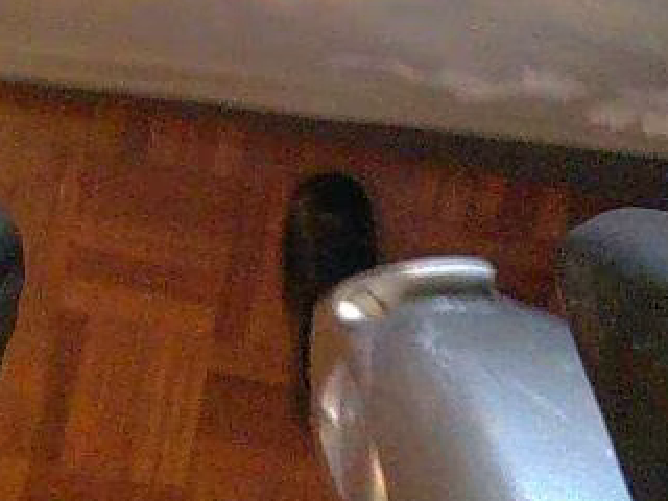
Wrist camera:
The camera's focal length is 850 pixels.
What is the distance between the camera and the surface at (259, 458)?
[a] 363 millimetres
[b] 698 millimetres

b

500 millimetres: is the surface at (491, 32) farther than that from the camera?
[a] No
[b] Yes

a

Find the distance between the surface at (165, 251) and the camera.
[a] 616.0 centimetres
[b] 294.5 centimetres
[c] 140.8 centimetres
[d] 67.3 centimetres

d

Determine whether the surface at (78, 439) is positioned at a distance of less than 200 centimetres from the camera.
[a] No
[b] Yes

b

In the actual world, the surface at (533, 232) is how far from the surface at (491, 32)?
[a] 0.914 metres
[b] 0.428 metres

b

